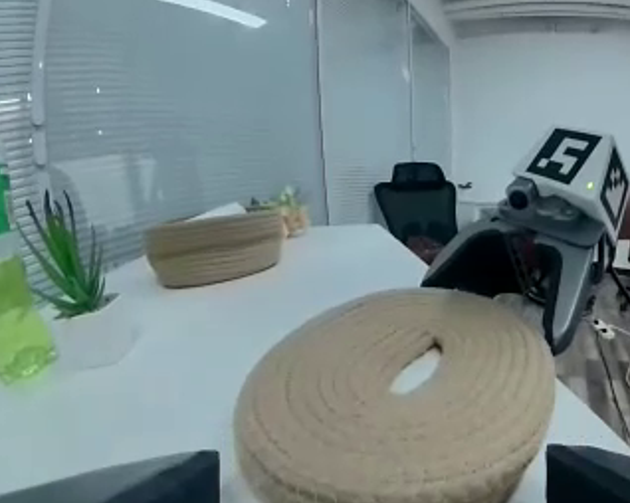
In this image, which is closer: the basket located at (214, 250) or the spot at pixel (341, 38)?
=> the basket located at (214, 250)
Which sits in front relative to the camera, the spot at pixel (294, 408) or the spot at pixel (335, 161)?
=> the spot at pixel (294, 408)
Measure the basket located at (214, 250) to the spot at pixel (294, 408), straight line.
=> about 0.32 m
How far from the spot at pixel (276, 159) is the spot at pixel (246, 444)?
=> about 1.21 m
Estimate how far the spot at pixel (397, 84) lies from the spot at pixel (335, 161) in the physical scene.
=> about 0.92 m
